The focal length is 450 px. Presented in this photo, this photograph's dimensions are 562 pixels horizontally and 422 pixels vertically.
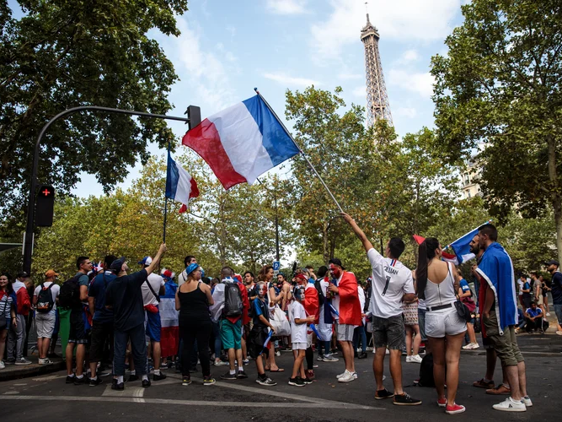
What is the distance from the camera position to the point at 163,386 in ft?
22.5

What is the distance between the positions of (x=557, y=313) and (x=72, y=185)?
1711 cm

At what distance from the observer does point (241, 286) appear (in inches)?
309

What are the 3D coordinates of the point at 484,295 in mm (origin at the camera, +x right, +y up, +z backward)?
(2381, -994, -5289)

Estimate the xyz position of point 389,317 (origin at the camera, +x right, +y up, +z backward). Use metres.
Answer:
(1.33, -1.30, -5.49)

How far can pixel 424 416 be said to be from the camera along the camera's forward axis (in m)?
4.73

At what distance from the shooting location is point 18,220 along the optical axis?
19262mm

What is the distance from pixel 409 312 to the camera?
8.78 meters

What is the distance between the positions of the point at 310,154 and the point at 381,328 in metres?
24.1

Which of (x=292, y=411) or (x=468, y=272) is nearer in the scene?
(x=292, y=411)

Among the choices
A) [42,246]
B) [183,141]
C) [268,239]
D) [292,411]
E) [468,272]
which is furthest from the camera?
[468,272]

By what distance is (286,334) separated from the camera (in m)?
8.43

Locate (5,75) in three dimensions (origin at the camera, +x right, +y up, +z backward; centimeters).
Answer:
(-920, 451, -1466)

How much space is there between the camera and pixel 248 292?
904 centimetres

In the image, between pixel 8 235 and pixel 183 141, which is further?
pixel 8 235

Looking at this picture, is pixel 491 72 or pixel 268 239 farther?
pixel 268 239

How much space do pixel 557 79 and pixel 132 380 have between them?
17.1 metres

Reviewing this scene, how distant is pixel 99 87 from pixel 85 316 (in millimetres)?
9984

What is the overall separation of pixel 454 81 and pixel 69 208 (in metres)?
43.0

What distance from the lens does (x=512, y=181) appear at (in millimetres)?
17991

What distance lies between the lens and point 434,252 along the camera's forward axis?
5.19 meters

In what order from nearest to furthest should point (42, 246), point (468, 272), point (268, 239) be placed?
1. point (268, 239)
2. point (42, 246)
3. point (468, 272)

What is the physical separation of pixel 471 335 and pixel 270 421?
764 centimetres
